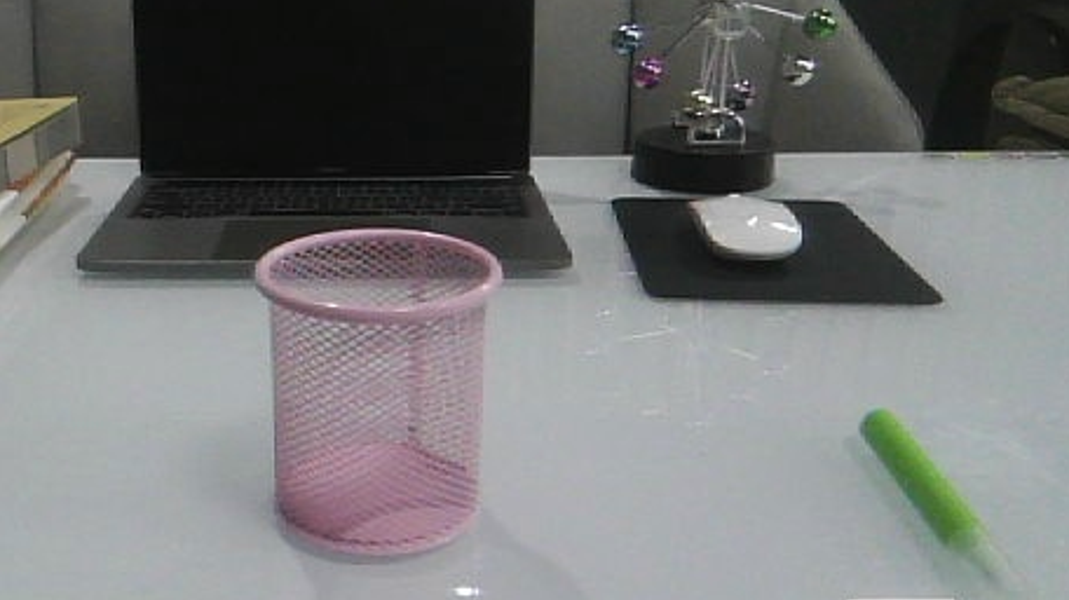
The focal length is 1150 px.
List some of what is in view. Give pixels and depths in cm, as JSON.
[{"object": "green highlighter pen", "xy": [950, 512], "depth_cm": 41.5}, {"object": "pink mesh pen holder", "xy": [380, 336], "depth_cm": 38.5}, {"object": "white computer mouse", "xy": [734, 228], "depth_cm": 70.5}, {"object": "dark grey laptop", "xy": [308, 62], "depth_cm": 86.9}]
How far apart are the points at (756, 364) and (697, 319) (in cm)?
5.9
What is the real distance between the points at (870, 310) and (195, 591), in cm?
43.5
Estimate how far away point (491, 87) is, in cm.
87.1
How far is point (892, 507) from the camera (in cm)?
45.3
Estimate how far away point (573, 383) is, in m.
0.56
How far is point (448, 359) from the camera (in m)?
0.40
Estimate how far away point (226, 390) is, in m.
0.56
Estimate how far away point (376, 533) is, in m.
0.42
